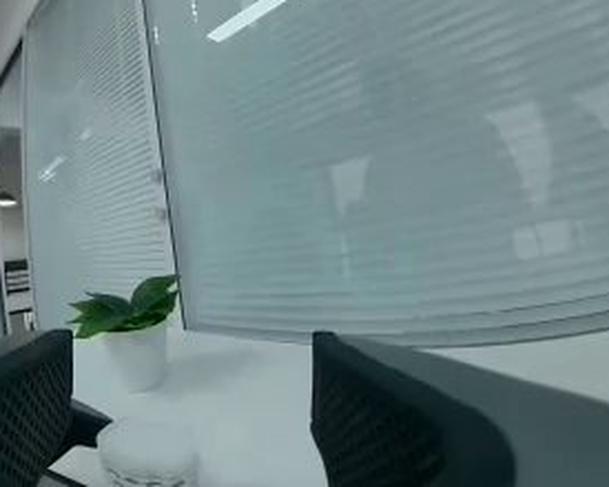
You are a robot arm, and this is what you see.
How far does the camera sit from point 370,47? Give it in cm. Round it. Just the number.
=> 49
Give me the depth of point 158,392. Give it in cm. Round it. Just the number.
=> 44
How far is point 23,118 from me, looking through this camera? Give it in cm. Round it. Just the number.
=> 116
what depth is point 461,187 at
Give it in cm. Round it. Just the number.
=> 47
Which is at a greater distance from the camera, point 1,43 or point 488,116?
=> point 1,43
